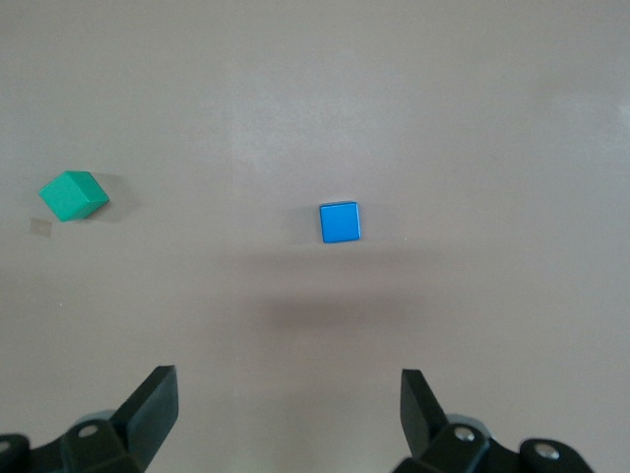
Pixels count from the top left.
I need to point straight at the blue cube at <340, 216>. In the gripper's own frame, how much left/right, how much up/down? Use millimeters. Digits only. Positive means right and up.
[44, 49]
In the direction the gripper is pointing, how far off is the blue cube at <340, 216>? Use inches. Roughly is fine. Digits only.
14
